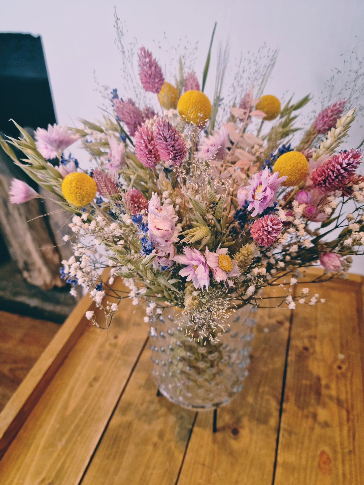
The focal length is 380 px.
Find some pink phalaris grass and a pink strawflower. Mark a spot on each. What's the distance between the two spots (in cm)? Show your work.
Pink phalaris grass: at (169, 142), depth ≈ 31.3 cm
Pink strawflower: at (161, 224), depth ≈ 29.9 cm
Difference in the image plane ≈ 6.8 cm
Depth difference = 31.3 - 29.9 = 1.4 cm
Distance = √(difference in the image plane² + depth difference²) = √(6.8² + 1.4²) = 6.9 cm
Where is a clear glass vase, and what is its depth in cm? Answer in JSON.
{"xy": [201, 362], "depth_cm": 45.7}
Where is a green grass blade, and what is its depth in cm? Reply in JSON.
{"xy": [208, 59], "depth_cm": 43.5}
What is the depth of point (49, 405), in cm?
53.1
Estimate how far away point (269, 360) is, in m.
0.582
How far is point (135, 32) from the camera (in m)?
0.566
